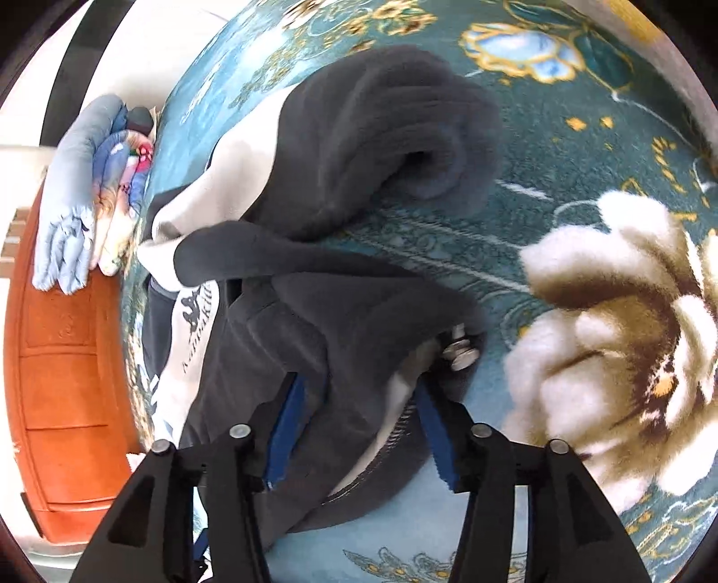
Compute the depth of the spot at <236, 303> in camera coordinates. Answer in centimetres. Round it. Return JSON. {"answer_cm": 16}
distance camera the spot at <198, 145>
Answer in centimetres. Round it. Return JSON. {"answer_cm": 35}
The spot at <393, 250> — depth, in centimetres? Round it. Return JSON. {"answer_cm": 14}
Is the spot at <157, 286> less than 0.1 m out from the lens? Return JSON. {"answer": false}
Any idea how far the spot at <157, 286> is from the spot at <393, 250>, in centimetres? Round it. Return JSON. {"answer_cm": 33}
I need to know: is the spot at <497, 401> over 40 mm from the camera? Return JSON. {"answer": true}
